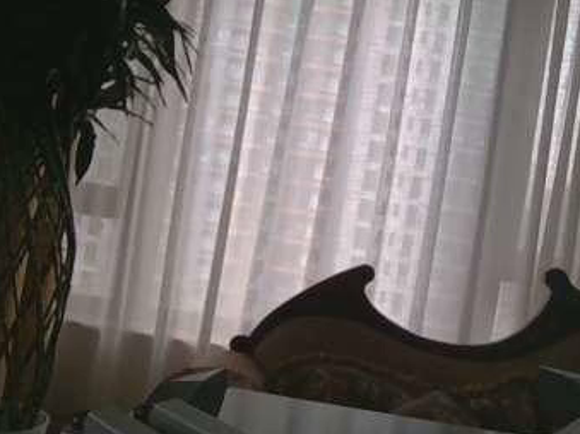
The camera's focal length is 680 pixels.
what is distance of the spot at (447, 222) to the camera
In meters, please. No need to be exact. 2.47 meters
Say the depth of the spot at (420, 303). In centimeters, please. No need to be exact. 248 centimeters
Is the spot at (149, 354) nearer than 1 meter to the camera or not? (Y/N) N
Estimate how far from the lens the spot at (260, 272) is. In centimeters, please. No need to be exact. 253 centimeters
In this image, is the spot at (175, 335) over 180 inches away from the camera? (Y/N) N
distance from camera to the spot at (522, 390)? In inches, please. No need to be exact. 66 inches
